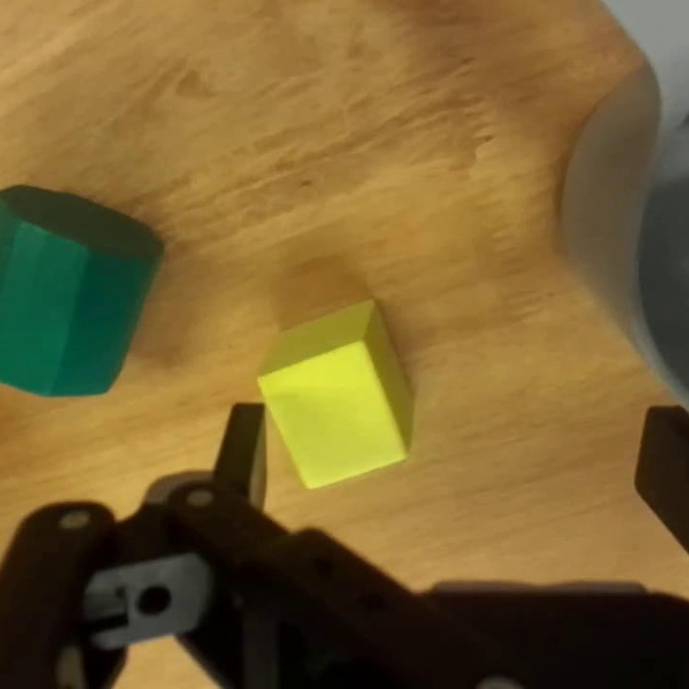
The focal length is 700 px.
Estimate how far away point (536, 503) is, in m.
0.212
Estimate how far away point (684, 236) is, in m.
0.181
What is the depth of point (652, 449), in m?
0.155
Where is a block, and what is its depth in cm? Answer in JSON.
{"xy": [69, 255], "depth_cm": 14.7}
